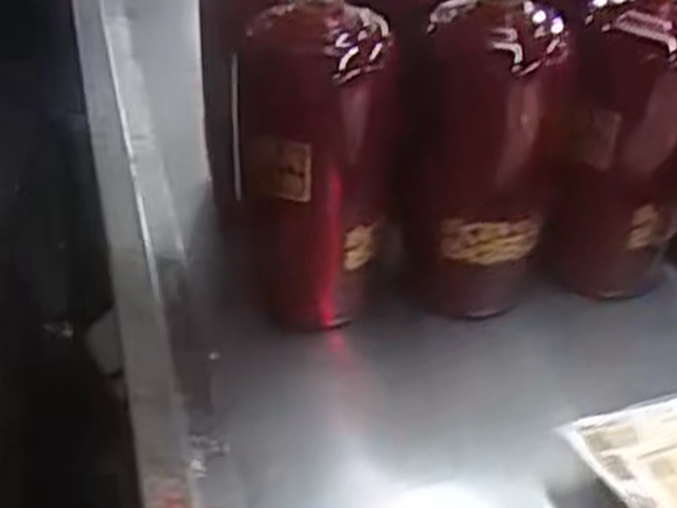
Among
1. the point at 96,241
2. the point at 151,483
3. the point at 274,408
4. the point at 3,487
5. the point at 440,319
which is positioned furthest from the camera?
the point at 96,241

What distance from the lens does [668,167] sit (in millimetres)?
590

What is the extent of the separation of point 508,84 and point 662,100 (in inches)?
3.84

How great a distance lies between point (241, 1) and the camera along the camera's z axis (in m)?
0.580

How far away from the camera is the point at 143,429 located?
1.602 feet

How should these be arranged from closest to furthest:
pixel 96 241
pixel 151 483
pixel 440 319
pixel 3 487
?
pixel 151 483 → pixel 440 319 → pixel 3 487 → pixel 96 241

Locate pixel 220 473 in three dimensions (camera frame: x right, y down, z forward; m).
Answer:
(-0.056, 0.104, 0.473)

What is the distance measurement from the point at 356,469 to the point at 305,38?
0.210m

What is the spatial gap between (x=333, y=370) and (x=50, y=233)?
0.665 m

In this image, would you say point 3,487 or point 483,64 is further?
point 3,487

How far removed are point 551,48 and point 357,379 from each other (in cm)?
19.8

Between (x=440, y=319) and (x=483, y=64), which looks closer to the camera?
(x=483, y=64)

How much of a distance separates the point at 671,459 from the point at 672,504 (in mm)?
26

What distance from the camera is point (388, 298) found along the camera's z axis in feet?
1.996

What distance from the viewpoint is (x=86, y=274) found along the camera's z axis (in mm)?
1174

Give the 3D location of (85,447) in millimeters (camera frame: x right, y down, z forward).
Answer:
(-187, 143, 742)

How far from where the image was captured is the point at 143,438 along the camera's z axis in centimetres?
48.3

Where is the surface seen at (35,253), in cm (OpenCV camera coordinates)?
(-33.9, -0.1, 113.0)

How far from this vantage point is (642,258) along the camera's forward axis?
1.917 ft

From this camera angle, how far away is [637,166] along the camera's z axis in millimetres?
587

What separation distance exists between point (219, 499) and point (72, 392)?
342 mm

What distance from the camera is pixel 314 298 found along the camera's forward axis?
1.808 ft

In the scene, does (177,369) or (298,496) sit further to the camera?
(177,369)
